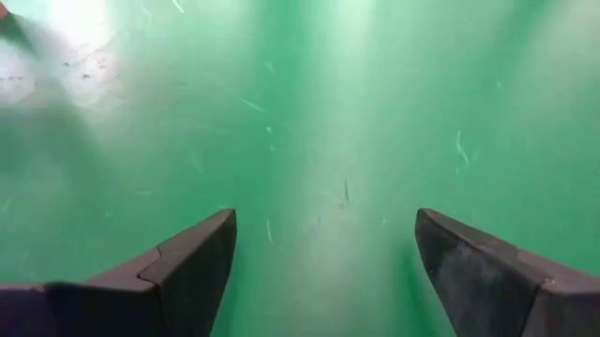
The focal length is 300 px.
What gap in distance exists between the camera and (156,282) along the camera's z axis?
0.059 metres

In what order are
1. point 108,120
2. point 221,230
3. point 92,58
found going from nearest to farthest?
1. point 221,230
2. point 108,120
3. point 92,58

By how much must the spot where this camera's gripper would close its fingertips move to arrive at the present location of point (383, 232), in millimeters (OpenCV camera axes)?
(23, 6, 15)

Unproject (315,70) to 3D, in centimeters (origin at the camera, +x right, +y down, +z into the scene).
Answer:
(0.8, -5.8, 17.4)

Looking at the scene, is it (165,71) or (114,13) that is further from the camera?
(114,13)

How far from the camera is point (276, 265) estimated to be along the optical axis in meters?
0.119

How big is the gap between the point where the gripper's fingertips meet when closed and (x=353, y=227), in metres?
0.020

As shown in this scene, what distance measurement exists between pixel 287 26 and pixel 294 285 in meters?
0.159

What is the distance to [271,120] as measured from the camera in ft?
0.512

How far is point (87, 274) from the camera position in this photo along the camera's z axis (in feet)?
0.390

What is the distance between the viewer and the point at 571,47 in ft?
0.586

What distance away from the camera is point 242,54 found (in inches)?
7.20

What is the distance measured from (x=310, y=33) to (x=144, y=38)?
0.350 ft

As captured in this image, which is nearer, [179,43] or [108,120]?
[108,120]

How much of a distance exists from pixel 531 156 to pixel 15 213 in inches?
9.30

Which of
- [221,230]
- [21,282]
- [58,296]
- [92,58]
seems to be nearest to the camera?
[58,296]

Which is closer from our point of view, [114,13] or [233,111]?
[233,111]

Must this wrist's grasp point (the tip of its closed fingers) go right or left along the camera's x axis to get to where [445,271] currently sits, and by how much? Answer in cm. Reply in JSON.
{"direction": "right", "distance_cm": 3.2}

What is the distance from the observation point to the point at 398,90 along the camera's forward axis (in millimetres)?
164

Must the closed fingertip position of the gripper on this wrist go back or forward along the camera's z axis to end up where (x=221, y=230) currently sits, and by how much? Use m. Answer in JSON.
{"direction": "back", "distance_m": 0.021}

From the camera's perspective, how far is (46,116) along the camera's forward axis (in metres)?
0.162

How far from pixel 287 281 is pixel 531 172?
0.391 ft

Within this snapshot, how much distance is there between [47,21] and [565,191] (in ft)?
1.050

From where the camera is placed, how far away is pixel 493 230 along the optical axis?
4.86 inches

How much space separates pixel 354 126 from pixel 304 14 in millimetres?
99

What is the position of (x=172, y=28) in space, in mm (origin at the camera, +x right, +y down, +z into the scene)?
(-86, -94, 198)

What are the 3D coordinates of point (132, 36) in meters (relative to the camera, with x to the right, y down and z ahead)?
(-0.110, -0.088, 0.196)
